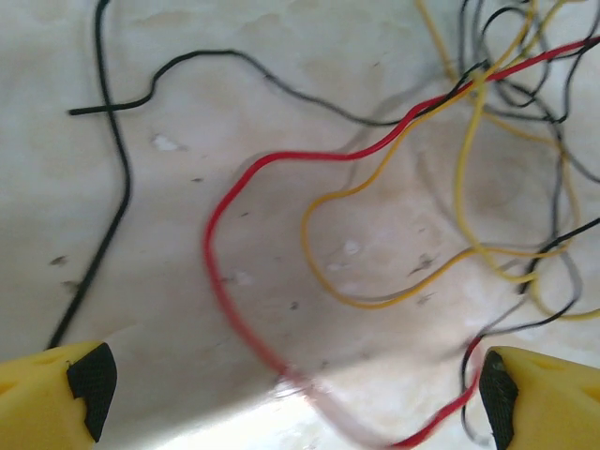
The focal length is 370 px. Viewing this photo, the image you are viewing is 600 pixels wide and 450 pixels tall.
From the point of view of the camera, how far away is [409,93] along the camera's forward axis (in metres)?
0.175

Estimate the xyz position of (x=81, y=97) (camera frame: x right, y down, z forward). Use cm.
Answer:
(-7.0, -4.3, 12.0)

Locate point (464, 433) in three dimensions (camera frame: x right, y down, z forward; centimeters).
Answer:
(7.8, 9.4, 16.7)

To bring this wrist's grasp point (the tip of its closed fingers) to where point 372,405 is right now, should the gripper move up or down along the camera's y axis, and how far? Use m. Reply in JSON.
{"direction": "down", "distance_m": 0.038}

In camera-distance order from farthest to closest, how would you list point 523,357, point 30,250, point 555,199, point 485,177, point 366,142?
point 555,199
point 485,177
point 366,142
point 30,250
point 523,357

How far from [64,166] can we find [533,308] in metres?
0.223

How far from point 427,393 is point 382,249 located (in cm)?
6.7

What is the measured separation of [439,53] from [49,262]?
0.193 metres

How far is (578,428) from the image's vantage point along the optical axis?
6.4 cm

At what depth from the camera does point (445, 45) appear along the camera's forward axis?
188 millimetres

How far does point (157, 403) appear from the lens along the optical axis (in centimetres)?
11.9

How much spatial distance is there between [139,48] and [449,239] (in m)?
0.153

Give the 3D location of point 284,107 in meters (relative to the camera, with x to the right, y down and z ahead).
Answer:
(-0.004, -0.049, 0.149)

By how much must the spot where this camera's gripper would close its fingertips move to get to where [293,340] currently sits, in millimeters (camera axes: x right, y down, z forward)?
(-1, 8, 46)

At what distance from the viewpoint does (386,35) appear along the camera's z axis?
17.3cm

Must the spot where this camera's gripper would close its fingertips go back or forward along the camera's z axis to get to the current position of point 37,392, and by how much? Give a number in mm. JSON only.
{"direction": "back", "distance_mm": 25}

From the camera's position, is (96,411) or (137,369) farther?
(137,369)

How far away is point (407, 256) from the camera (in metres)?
0.164

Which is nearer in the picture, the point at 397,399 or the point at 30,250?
the point at 30,250

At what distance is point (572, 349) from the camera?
202 mm

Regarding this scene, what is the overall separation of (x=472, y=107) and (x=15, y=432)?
0.705 ft

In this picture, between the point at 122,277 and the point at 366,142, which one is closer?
the point at 122,277

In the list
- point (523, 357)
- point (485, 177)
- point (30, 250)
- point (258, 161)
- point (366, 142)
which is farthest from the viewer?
point (485, 177)

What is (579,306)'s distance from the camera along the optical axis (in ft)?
0.684

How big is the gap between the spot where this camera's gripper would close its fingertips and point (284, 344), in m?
0.046

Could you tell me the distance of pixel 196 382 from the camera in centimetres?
12.5

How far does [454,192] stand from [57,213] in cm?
16.6
